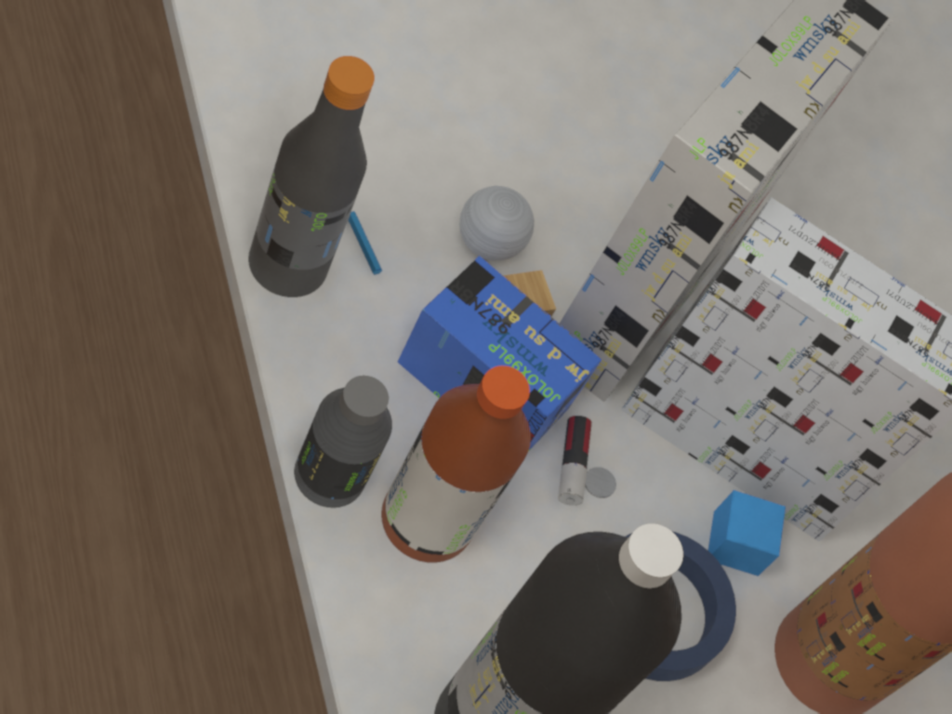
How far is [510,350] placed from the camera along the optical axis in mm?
1276

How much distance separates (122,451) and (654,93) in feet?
2.830

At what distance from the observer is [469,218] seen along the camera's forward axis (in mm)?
1369

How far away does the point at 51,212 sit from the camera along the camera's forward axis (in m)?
2.228

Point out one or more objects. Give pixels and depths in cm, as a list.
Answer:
- bottle (458, 467): 114.9 cm

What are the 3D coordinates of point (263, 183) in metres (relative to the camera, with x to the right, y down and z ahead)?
(-0.160, -0.131, 1.384)

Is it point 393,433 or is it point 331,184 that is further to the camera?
point 393,433

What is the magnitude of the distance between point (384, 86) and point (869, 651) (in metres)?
0.584

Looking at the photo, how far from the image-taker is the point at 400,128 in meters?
1.442

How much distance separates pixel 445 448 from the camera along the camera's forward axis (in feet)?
3.769

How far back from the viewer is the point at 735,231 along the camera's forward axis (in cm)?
135.6

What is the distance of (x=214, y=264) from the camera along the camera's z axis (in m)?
2.253

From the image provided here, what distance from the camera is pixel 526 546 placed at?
1.296 m

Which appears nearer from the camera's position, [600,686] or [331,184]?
[600,686]

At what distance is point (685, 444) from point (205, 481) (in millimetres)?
889

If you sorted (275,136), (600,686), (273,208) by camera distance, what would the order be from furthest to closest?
(275,136), (273,208), (600,686)

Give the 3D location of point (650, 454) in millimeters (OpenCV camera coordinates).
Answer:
(129, 72, 1359)

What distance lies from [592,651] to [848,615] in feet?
0.901
